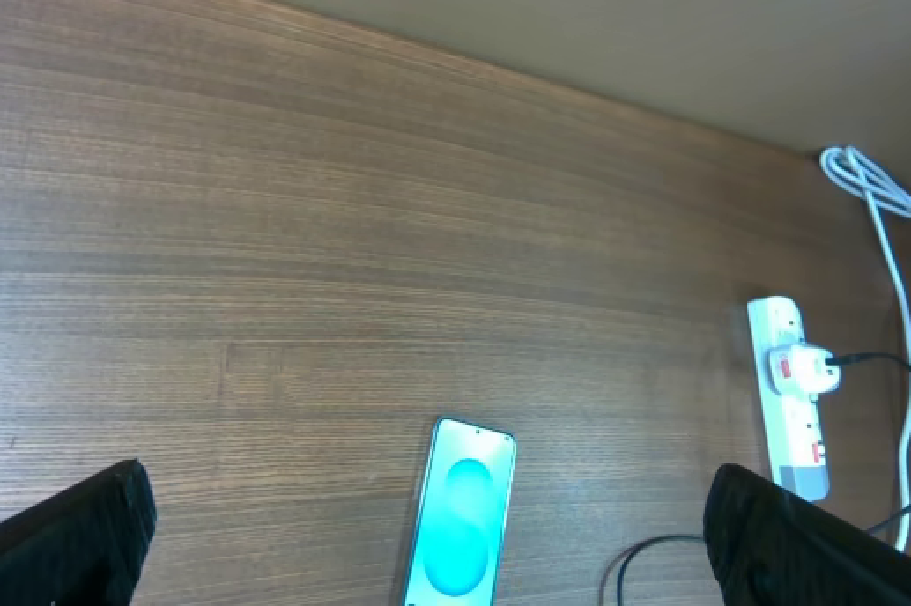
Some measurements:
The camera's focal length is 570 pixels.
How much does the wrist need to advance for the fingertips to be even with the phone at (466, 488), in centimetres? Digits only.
24.3
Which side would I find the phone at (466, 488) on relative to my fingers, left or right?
right
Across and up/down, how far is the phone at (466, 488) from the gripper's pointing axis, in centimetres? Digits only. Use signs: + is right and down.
2.1, 24.4
